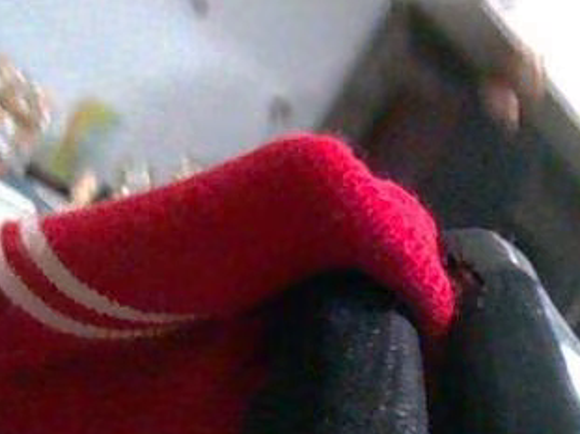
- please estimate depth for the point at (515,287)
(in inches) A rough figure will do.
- About 3 in
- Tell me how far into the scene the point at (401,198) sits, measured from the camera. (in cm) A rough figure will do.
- About 7 cm
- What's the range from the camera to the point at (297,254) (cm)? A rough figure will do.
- About 7 cm
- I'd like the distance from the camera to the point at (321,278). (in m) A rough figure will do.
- About 0.07 m
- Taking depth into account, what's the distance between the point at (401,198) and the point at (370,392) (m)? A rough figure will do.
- About 0.02 m
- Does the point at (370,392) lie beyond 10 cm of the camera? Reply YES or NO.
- NO
